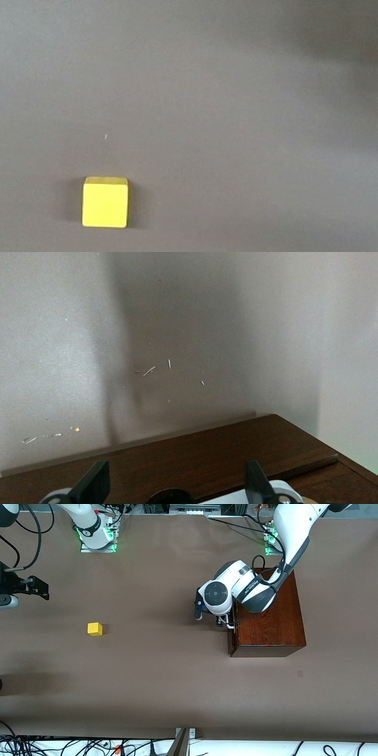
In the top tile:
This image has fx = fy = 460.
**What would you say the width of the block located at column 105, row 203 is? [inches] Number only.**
2.1

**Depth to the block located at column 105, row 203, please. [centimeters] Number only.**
51.7

